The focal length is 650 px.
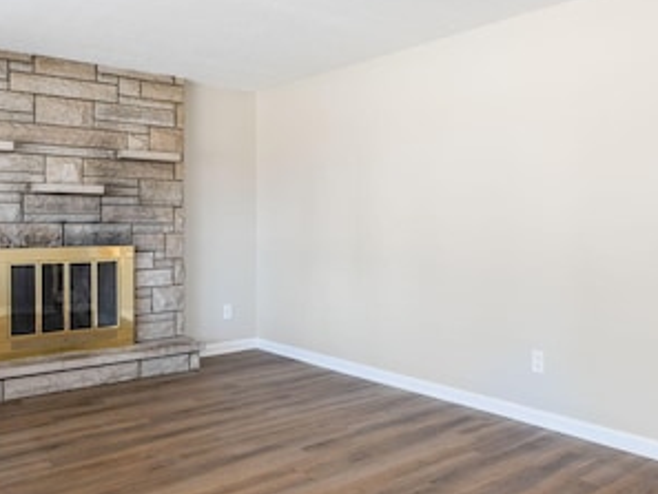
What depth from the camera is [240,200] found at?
5925mm

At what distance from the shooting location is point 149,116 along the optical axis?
17.2 ft

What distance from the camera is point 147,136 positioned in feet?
17.2

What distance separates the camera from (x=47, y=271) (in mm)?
4839

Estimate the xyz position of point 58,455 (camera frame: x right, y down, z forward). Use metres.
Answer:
(-1.34, 1.03, 3.34)

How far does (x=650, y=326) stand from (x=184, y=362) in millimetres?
3394

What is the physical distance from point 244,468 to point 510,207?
2.05 metres

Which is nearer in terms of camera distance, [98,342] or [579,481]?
[579,481]

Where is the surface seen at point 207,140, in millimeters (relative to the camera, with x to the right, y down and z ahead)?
(-1049, -935, 5693)

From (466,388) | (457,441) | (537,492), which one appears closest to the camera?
(537,492)

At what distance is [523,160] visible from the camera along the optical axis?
3685 mm

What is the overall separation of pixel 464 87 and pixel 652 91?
1.23 m

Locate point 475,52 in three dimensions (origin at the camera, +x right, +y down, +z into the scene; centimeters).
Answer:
(92, -121, 394)

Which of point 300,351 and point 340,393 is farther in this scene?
point 300,351

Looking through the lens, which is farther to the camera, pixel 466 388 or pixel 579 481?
pixel 466 388

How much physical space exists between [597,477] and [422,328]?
1663mm

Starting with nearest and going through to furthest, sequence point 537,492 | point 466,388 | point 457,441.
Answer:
point 537,492 → point 457,441 → point 466,388

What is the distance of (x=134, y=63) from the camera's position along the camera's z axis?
4.92 m

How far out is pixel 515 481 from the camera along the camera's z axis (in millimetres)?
2887

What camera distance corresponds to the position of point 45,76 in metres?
4.75

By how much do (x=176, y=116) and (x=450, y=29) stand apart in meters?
2.47

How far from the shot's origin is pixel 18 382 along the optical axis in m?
4.42

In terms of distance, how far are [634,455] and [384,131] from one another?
2.63 meters
